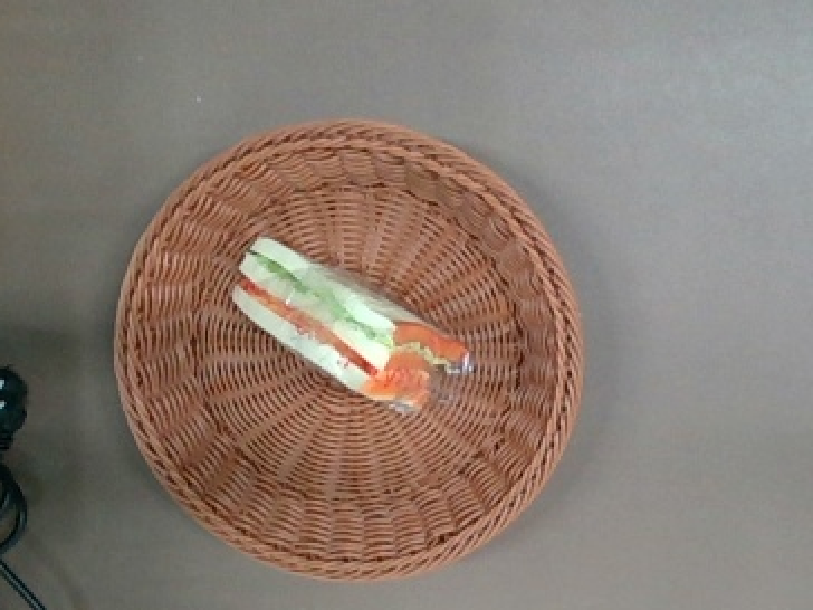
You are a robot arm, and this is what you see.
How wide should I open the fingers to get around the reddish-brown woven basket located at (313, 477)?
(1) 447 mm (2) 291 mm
2
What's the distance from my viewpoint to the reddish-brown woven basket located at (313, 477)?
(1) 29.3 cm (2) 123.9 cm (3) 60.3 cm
3
